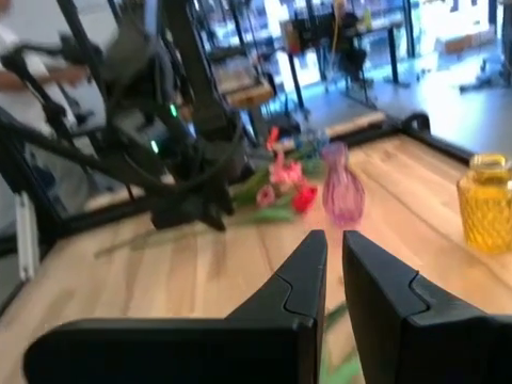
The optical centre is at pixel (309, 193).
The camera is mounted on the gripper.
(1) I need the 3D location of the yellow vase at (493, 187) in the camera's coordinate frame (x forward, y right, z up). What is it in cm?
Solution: (35.5, 19.1, 0.1)
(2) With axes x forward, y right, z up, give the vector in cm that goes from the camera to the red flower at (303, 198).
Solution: (54.9, -0.7, -1.7)
